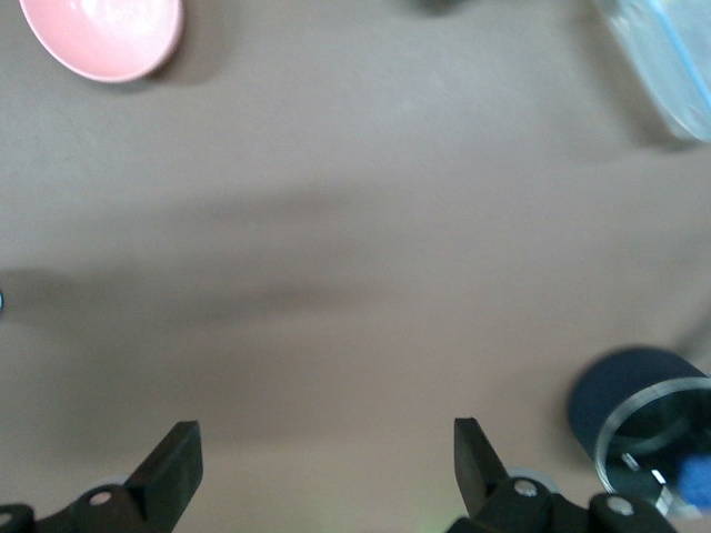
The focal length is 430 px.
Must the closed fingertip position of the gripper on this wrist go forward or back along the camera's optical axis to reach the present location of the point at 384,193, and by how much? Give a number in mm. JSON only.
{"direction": "forward", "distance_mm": 296}

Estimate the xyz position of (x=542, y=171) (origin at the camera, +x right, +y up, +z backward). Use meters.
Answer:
(0.194, 0.102, -0.451)

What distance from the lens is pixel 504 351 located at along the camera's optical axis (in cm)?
51.7

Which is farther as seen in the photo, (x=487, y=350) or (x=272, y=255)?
(x=487, y=350)

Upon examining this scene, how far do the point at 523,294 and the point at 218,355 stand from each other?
1.215 feet

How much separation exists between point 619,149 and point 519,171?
0.342 ft

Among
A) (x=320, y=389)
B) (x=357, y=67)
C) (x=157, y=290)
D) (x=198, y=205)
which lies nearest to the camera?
(x=357, y=67)

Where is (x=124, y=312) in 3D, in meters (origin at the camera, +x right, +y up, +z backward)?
(-0.277, -0.053, -0.507)

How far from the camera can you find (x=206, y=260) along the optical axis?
1.593ft

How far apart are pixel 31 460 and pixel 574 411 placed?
2.333 feet

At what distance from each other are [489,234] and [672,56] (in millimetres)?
217

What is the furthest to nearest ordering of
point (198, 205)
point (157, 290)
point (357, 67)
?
1. point (157, 290)
2. point (198, 205)
3. point (357, 67)

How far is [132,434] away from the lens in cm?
56.1

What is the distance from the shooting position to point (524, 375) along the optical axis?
52.7 centimetres

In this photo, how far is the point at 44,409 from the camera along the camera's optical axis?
0.550 m

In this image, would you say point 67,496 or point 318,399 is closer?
point 318,399

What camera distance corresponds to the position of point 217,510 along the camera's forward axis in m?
0.598

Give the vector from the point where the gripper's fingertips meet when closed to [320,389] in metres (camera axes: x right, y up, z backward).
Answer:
(-0.036, -0.091, -0.372)

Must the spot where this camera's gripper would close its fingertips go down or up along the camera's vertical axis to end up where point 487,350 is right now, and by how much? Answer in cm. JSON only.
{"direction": "down", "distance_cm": 3.9}

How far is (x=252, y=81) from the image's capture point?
427mm

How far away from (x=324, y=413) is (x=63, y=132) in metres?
0.433

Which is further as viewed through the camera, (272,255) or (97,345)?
(97,345)

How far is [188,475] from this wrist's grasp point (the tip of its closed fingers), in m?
0.052

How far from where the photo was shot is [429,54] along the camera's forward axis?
1.372ft

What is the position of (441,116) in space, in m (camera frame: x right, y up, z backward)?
(0.085, 0.155, -0.435)

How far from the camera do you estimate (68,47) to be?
39.4 centimetres

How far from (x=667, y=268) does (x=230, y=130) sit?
1.651 feet
